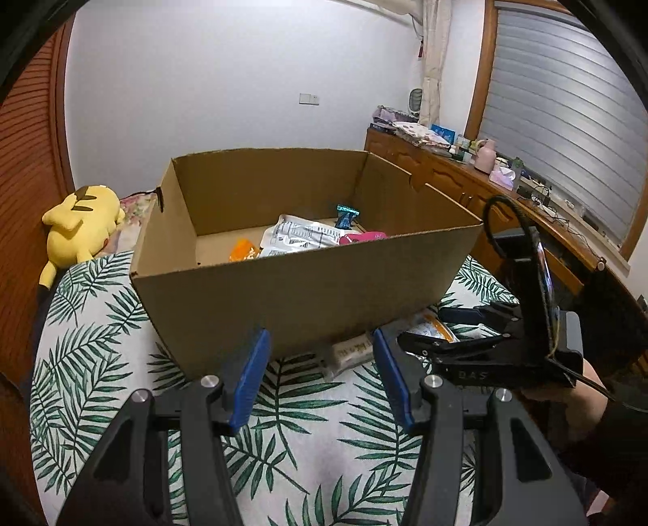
Which sits further from the lens, the white printed pouch at (300, 238) or the wooden cabinet at (453, 178)? wooden cabinet
Which sits further from the lens, the box at (291, 300) or point (240, 375)? box at (291, 300)
Which sits further from the lens, the orange packet at (243, 251) or the teal-topped wrapper at (346, 214)? teal-topped wrapper
Which sits further from the lens, point (444, 126) or point (251, 425)? point (444, 126)
Which sits further from the lens, point (482, 202) or point (306, 72)? point (306, 72)
Which sits further from the lens, point (446, 398) or point (157, 358)? point (157, 358)
